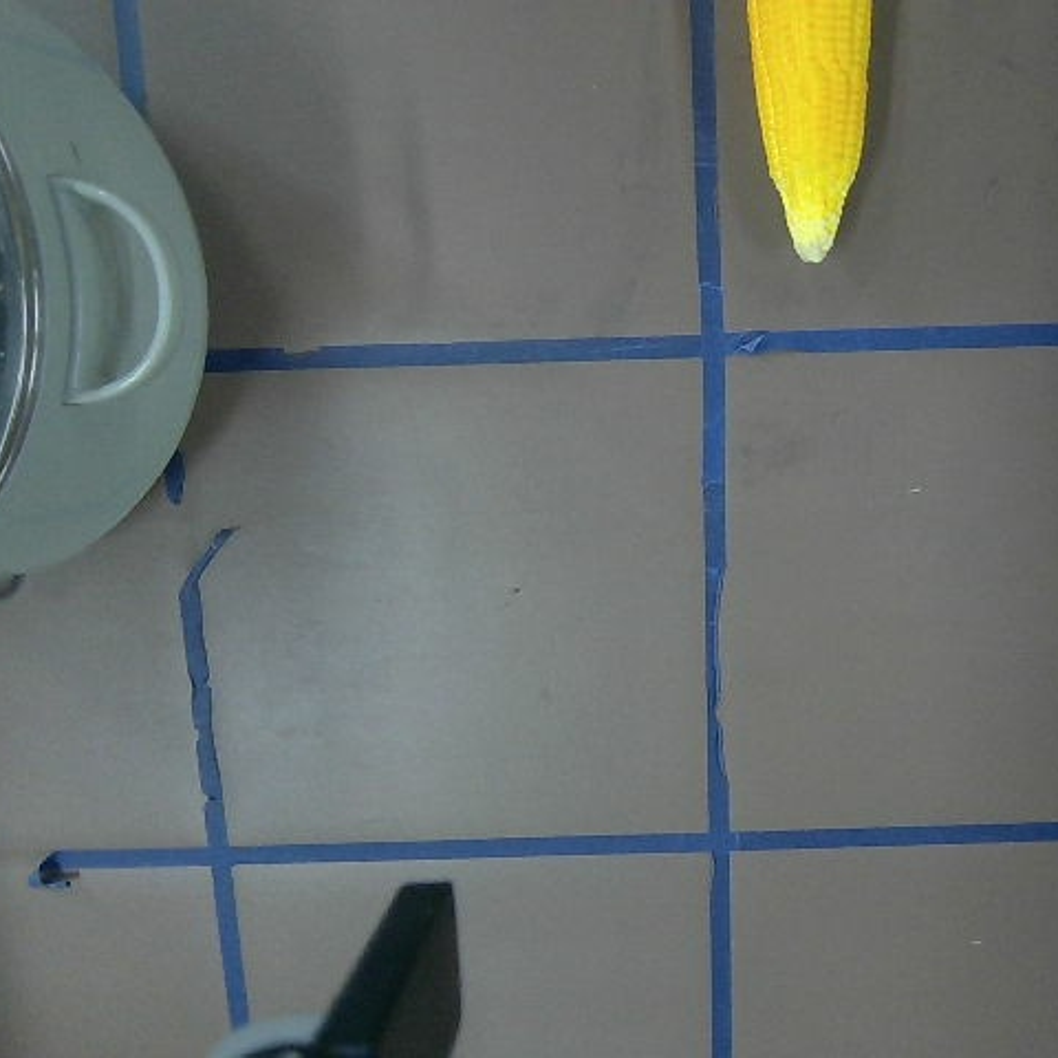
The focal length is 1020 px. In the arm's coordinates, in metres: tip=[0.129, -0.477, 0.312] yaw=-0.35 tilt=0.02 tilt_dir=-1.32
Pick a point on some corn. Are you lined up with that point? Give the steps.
Corn: pixel (810, 45)
Spot straight below the gripper: (708, 574)
Offset right in the image ≈ 0.042 m
Offset up in the image ≈ 0.212 m
Image right, in the arm's axes = (cos(yaw), sin(yaw)) = (cos(-0.35), sin(-0.35)) = (0.939, -0.343)
Image up, in the arm's axes = (-sin(yaw), cos(yaw)) = (0.343, 0.939)
Move = offset right · image right + offset up · image up = 0.042 · (0.939, -0.343) + 0.212 · (0.343, 0.939) = (0.112, 0.185) m
Target = tip + move = (0.129, -0.477) + (0.112, 0.185) = (0.241, -0.292) m
Distance to move = √(0.112² + 0.185²) = 0.216 m
Lined up (within 0.02 m)? 0.216 ≥ 0.02, so no
